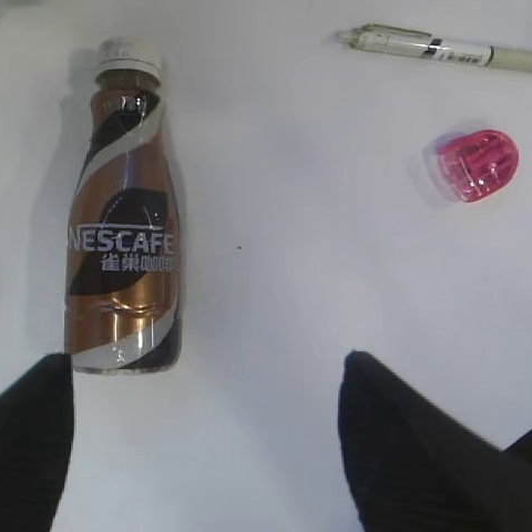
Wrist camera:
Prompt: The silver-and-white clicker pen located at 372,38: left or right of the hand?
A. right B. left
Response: A

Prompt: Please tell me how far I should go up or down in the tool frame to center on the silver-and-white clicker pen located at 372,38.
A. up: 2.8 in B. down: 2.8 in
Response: A

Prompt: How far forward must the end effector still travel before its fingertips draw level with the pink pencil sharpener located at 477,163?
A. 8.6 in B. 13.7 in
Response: A

